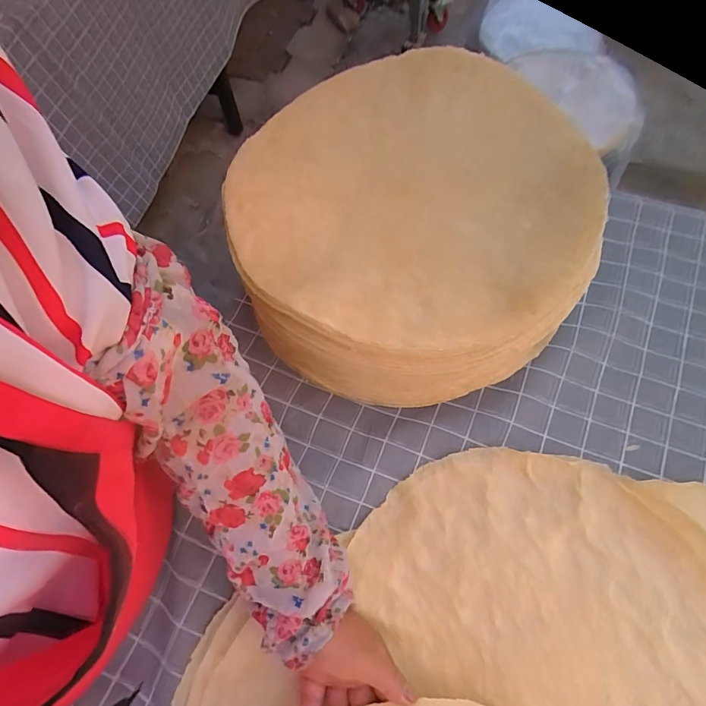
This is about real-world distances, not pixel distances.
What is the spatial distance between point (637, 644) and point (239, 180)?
57.7 cm

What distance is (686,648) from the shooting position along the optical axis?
0.382 metres

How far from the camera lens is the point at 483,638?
0.390 m

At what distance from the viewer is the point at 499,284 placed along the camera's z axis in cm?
39.3

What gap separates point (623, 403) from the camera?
48.6 centimetres

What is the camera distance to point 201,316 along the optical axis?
0.895 ft

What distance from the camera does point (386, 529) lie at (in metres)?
0.438

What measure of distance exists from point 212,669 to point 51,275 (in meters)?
0.396

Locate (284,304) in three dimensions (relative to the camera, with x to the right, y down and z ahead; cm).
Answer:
(-6.0, -4.3, 37.9)

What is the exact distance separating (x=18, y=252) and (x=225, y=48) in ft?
4.708

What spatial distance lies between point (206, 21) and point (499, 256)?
125.3 cm

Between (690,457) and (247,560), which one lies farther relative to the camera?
(690,457)

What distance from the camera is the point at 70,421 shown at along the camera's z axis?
7.60 inches

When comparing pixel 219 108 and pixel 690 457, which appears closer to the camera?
pixel 690 457

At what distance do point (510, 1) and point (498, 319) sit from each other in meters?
1.476

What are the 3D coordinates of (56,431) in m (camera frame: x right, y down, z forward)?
(-0.129, 0.034, 0.187)

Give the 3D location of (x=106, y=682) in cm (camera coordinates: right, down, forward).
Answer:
(-23.5, 31.4, 41.2)

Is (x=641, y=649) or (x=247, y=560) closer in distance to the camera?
(x=247, y=560)

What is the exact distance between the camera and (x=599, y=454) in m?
0.466

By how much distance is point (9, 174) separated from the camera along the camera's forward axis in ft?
0.490

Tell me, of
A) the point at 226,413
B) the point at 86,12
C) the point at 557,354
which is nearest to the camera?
the point at 226,413

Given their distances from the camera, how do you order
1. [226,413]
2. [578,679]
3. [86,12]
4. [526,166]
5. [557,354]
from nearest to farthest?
[226,413], [578,679], [526,166], [557,354], [86,12]

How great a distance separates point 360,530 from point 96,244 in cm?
36.1
